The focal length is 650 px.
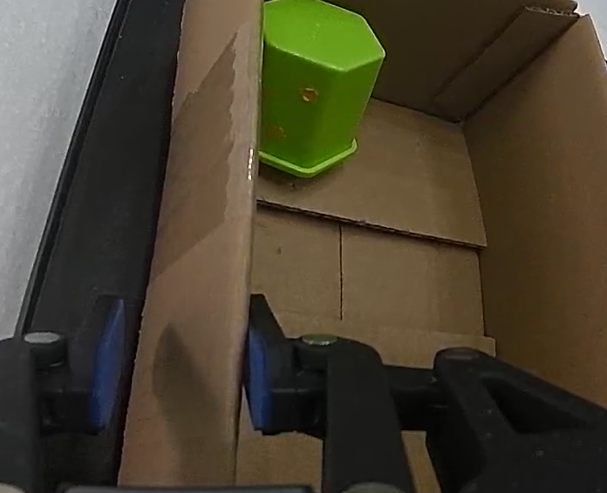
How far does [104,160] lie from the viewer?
22.0cm

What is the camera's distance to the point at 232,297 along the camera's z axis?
0.417ft

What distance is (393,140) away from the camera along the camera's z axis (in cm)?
27.6

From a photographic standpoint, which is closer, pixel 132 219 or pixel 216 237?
pixel 216 237

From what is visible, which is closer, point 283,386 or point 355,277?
point 283,386

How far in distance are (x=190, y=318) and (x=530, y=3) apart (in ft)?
0.591

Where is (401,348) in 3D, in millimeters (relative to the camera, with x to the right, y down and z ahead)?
(37, 38, 242)

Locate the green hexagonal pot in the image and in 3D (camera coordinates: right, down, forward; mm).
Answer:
(310, 85), at (3, -52, 209)

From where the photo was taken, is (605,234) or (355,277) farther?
(355,277)

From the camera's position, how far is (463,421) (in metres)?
0.083

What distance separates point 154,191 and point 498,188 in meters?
0.144

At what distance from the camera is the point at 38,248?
0.597ft

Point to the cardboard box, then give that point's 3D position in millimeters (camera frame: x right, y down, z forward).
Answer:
[554, 201], at (98, -14, 239)

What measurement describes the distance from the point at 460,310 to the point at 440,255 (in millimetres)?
24

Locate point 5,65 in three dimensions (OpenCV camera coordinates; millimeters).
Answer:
(-111, -67, 219)

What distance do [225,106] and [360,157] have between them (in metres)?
0.113

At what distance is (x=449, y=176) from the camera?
28.2 cm

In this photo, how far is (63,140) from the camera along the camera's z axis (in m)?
0.219

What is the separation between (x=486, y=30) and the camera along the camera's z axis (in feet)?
0.802
